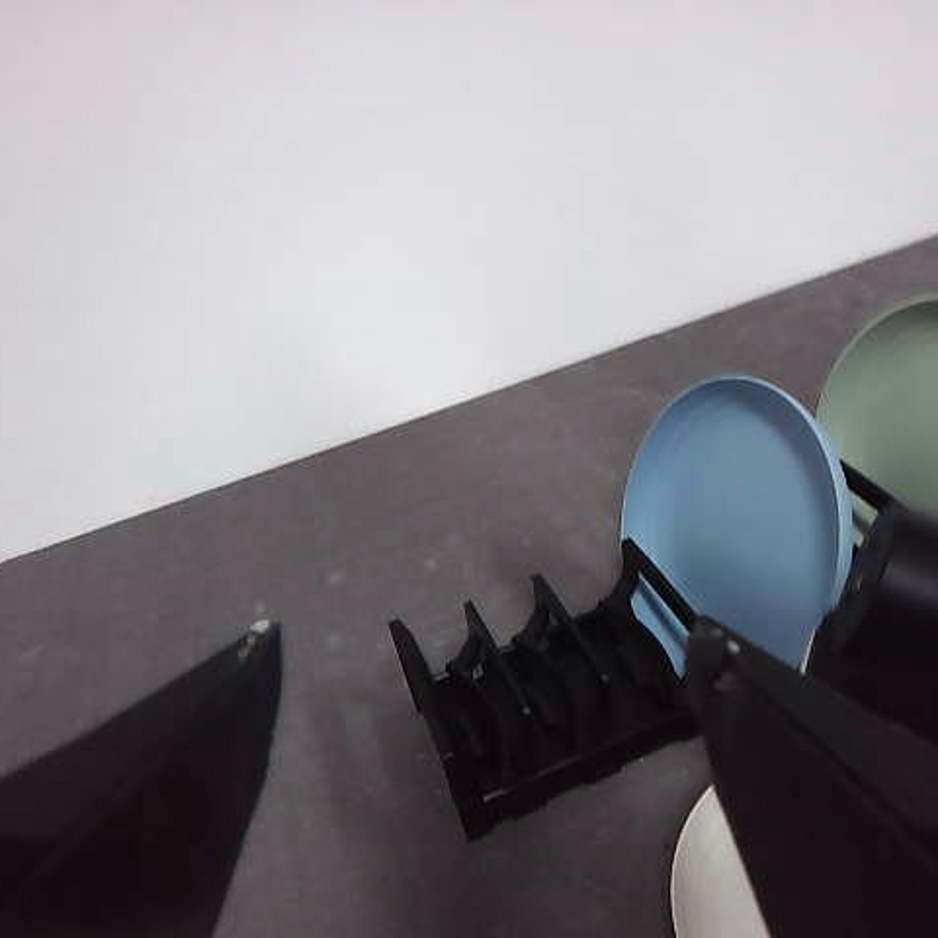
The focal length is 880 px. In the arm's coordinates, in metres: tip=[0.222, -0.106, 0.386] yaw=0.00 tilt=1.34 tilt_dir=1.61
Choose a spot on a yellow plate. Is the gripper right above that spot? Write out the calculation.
Yellow plate: pixel (704, 882)
Spot straight below the gripper: below the image
Offset right in the image ~ 0.056 m
Offset up in the image ~ 0.180 m
Image right, in the arm's axes = (cos(yaw), sin(yaw)) = (cos(0.00), sin(0.00)) = (1.000, 0.000)
Image up, in the arm's axes = (-sin(yaw), cos(yaw)) = (0.000, 1.000)
Move = offset right * image right + offset up * image up = 0.056 * (1.000, 0.000) + 0.180 * (0.000, 1.000) = (0.056, 0.180) m
Target = tip + move = (0.222, -0.106) + (0.056, 0.180) = (0.278, 0.074) m
Distance to move = sqrt(0.056**2 + 0.180**2) = 0.189 m
Lined up (within 0.02 m)? 0.189 >= 0.02, so no
